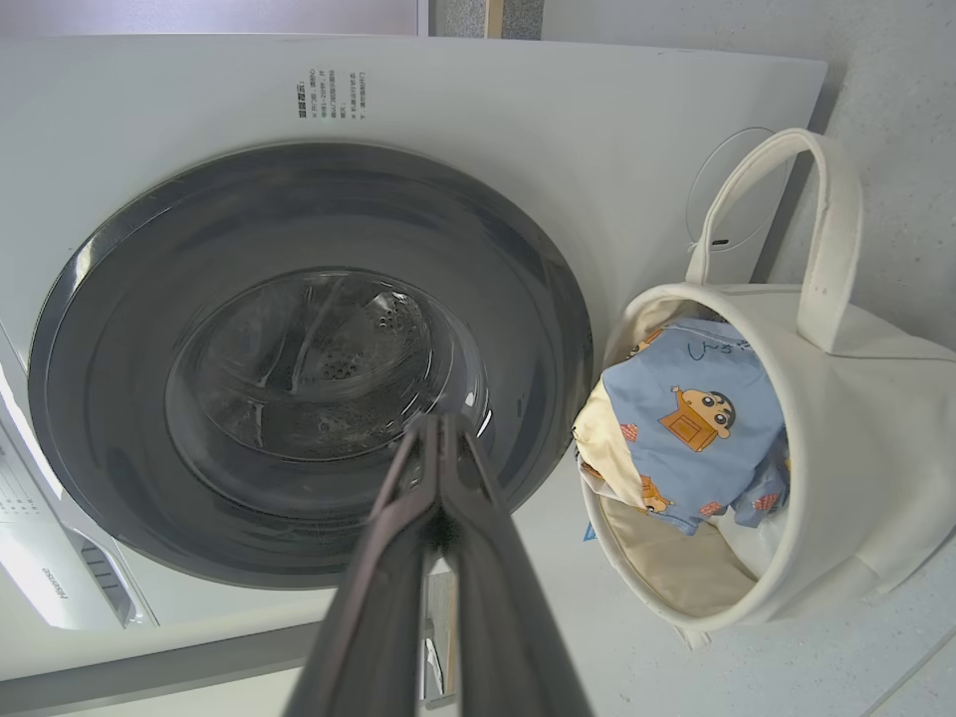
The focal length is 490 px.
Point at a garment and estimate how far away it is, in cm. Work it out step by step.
Pixel: (689, 391)
Edges: (667, 325), (726, 505)
Size in the image = sqrt((726 - 667)**2 + (505 - 325)**2) = 189 px
Actual size ~ 15.5 cm
Distance = focal length * actual size / size in the image = 490 * 15.5 / 189 = 40.2 cm
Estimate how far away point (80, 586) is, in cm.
54.2
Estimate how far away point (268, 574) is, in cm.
52.9
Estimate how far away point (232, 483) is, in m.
0.51
